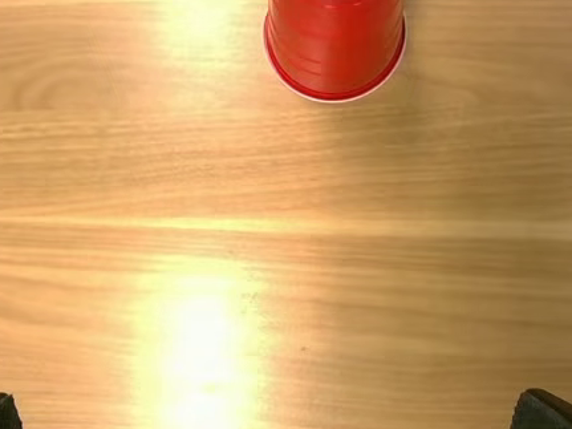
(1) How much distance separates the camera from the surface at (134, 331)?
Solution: Its depth is about 35.2cm.
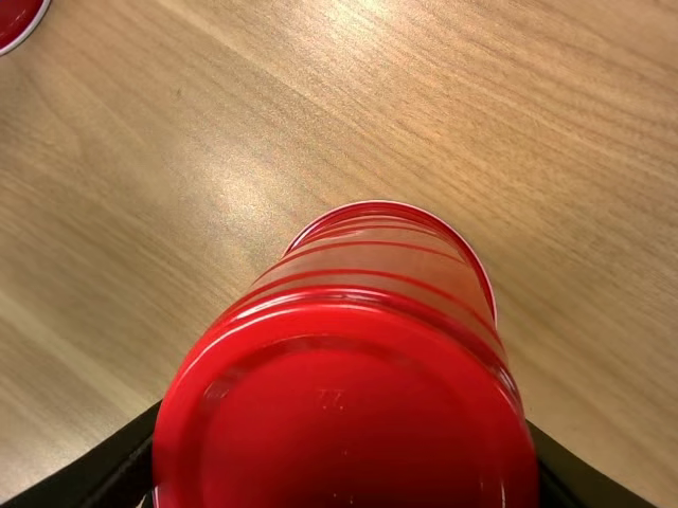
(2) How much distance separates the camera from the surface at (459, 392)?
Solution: Its depth is about 6.4cm.
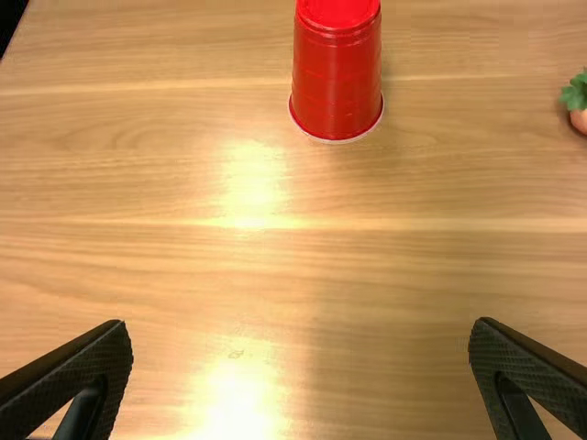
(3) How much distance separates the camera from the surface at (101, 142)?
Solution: Its depth is about 37.1cm.
